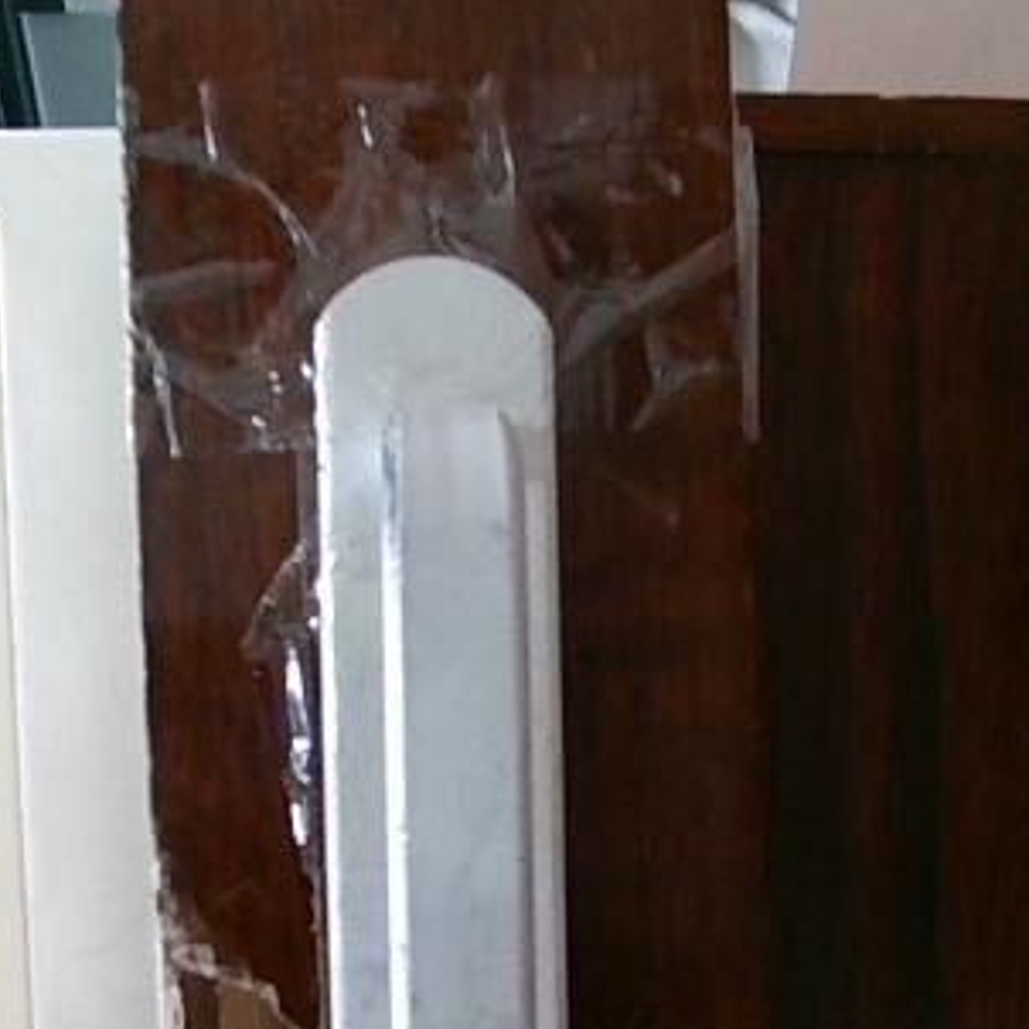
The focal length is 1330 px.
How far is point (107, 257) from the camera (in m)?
0.26
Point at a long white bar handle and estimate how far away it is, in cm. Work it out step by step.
Location: (431, 349)
Edge pixels: (327, 877), (558, 872)
Span in pixels = √((558 - 327)² + (877 - 872)²) = 231 px
Real span ≈ 2.4 cm
Depth = focal length · real span / span in pixels = 1330 · 2.4 / 231 = 13.8 cm
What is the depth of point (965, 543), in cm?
27.5
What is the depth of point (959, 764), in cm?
27.7
